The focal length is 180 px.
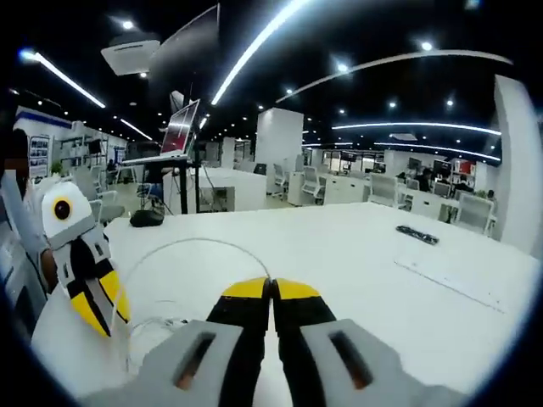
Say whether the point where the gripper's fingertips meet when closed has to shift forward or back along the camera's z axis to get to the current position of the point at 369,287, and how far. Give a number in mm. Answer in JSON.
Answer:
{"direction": "forward", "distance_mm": 103}

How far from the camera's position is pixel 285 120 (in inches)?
189.29

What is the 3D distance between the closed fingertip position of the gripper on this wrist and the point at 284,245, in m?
0.251

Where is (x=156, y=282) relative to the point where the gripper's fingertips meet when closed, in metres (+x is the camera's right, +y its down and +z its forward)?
(-0.170, 0.057, 0.069)

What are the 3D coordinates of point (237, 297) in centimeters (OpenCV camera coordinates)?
(-1.8, 5.1, 8.7)

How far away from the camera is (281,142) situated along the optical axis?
480.8 cm

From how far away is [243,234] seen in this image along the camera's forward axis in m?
0.416

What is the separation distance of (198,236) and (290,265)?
0.215m

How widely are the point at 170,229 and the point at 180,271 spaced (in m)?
0.191

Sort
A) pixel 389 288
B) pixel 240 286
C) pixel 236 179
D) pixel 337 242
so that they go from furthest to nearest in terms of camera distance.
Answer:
pixel 236 179
pixel 337 242
pixel 389 288
pixel 240 286

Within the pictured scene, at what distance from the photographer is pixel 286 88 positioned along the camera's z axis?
12.125 ft

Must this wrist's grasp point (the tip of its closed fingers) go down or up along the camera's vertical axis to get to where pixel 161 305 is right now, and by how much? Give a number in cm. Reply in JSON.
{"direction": "down", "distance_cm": 6.7}

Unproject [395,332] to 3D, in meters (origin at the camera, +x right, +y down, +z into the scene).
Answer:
(0.148, 0.154, 0.130)

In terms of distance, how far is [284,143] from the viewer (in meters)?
4.839

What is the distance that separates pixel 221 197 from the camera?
2494mm

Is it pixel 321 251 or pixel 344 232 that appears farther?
pixel 344 232

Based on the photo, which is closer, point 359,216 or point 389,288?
point 389,288

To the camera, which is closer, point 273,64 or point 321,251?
point 321,251

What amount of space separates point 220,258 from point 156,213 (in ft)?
0.858

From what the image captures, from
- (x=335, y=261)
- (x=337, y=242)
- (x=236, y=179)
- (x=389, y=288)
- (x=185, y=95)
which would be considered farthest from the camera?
(x=236, y=179)

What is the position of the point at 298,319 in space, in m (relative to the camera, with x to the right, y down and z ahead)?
(0.013, 0.054, 0.069)

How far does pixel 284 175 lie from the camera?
14.708 ft

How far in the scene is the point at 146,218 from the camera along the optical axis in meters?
0.381

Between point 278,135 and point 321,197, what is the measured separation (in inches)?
97.36

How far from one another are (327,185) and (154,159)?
9.476 feet

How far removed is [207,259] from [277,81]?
424.3 cm

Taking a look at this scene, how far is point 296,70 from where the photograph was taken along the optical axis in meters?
2.871
